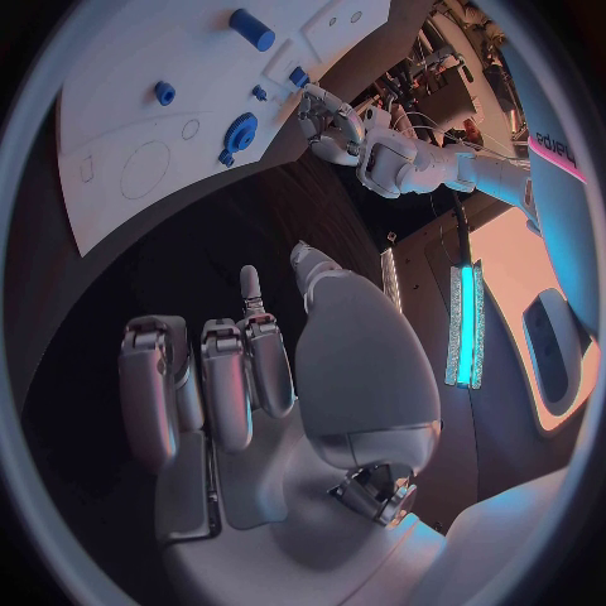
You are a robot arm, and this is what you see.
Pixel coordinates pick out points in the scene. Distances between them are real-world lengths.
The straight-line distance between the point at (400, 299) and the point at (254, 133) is 272.5 centimetres.
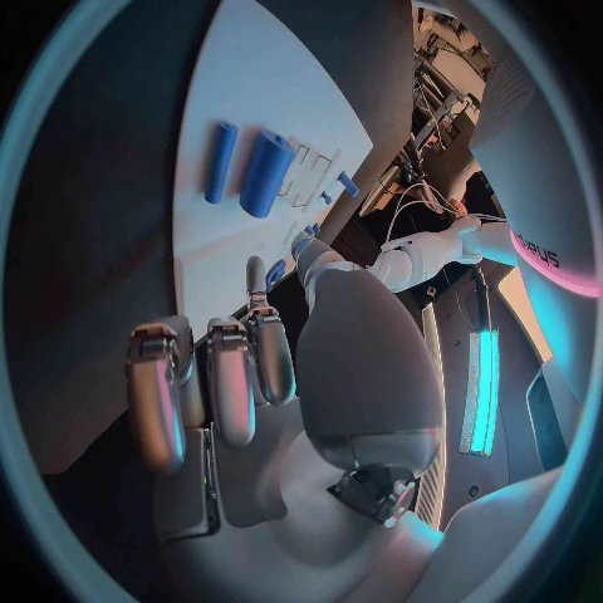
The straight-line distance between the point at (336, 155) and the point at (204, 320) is 30.5 centimetres.
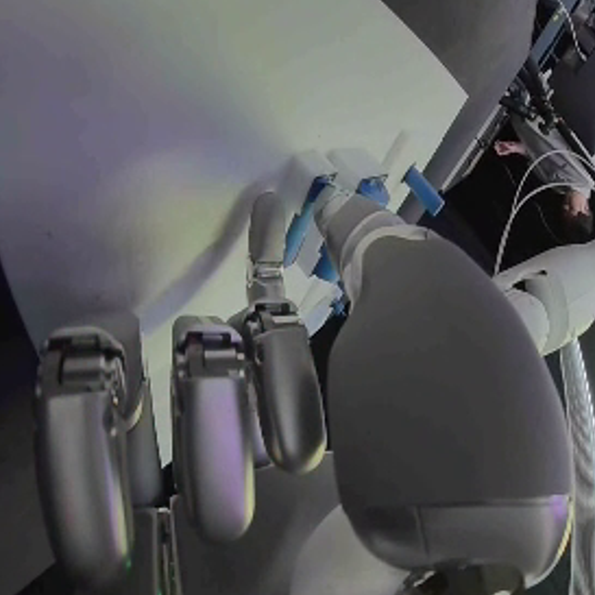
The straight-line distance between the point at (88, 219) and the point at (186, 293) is 6.1 centimetres.
